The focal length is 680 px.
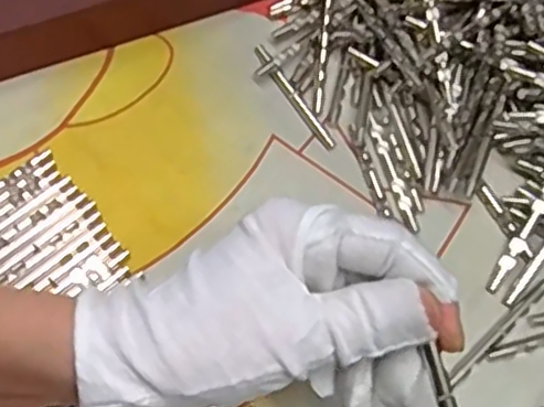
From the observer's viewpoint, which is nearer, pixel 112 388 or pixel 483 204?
pixel 112 388

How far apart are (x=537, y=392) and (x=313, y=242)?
0.148 meters

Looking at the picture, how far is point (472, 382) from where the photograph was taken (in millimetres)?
308

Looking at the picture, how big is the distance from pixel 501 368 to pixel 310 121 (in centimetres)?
14.2

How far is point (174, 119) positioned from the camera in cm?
33.9

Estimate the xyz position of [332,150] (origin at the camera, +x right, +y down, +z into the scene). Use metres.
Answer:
(0.029, -0.027, 0.344)

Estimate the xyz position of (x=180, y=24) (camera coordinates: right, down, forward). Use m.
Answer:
(-0.050, -0.098, 0.364)

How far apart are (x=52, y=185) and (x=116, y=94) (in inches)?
2.33

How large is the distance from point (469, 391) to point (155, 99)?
7.78 inches

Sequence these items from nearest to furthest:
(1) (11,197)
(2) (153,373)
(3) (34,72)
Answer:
(2) (153,373) → (1) (11,197) → (3) (34,72)

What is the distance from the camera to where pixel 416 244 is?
0.225m

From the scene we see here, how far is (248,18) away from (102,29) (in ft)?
0.263

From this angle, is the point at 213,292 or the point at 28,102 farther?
the point at 28,102

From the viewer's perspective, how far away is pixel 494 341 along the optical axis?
0.313 m

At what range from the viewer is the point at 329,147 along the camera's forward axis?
345 millimetres

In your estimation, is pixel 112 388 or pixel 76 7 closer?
pixel 112 388

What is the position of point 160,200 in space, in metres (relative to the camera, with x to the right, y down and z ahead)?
(-0.054, -0.002, 0.321)

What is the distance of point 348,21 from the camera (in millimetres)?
368

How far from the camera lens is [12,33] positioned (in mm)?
312

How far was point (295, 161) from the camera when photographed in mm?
340

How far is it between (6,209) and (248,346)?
159 mm

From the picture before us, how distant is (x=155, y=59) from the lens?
1.150ft

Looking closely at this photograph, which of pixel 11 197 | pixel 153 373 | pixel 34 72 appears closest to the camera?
pixel 153 373
